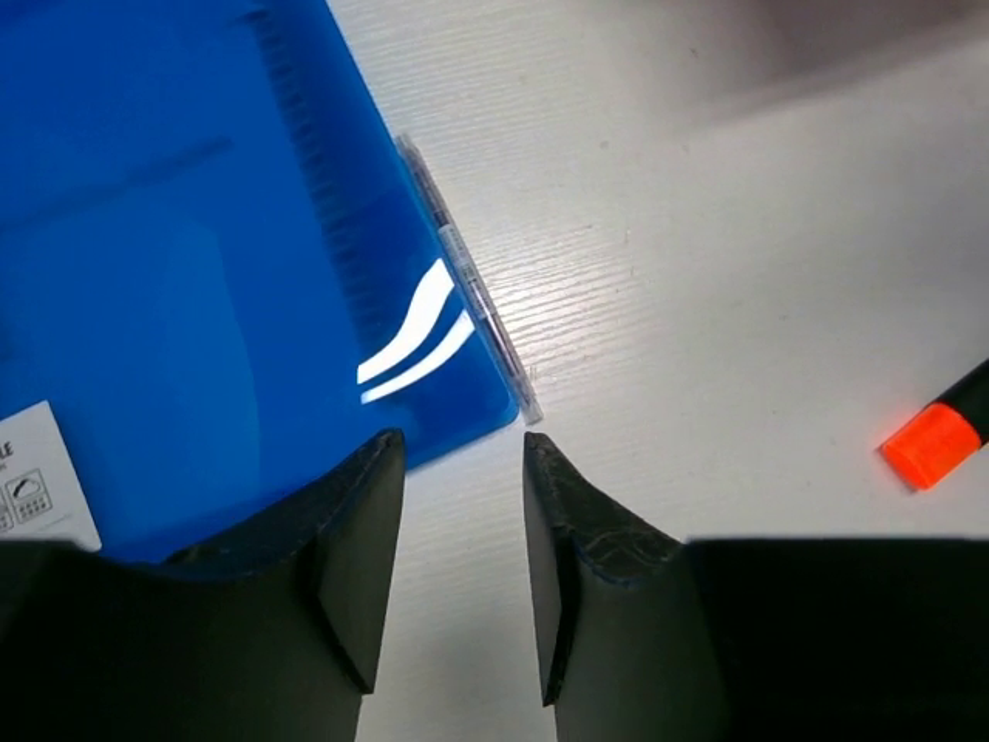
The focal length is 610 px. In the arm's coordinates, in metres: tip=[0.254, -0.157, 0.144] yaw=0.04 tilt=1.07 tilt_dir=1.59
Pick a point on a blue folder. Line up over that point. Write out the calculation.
Blue folder: at (232, 302)
Spot straight below the gripper: (460, 467)
Error right in the picture ≈ -0.104 m
Error up in the picture ≈ 0.072 m
Picture right, in the arm's axes = (cos(yaw), sin(yaw)) = (cos(0.04), sin(0.04)) = (0.999, 0.040)
Picture up, in the arm's axes = (-sin(yaw), cos(yaw)) = (-0.040, 0.999)
Move = error right · picture right + error up · picture up = -0.104 · (0.999, 0.040) + 0.072 · (-0.040, 0.999) = (-0.107, 0.068) m
Goal = tip + move = (0.254, -0.157) + (-0.107, 0.068) = (0.147, -0.089) m
Length of the move = √((-0.107)² + 0.068²) = 0.127 m
Lined up already (within 0.02 m)? 0.127 ≥ 0.02, so no
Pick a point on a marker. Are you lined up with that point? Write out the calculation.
Marker: at (949, 432)
Spot straight below the gripper: (460, 467)
Error right in the picture ≈ 0.219 m
Error up in the picture ≈ 0.016 m
Picture right, in the arm's axes = (cos(yaw), sin(yaw)) = (cos(0.04), sin(0.04)) = (0.999, 0.040)
Picture up, in the arm's axes = (-sin(yaw), cos(yaw)) = (-0.040, 0.999)
Move = error right · picture right + error up · picture up = 0.219 · (0.999, 0.040) + 0.016 · (-0.040, 0.999) = (0.218, 0.025) m
Goal = tip + move = (0.254, -0.157) + (0.218, 0.025) = (0.472, -0.132) m
Length of the move = √(0.218² + 0.025²) = 0.219 m
Lined up (within 0.02 m)? 0.219 ≥ 0.02, so no
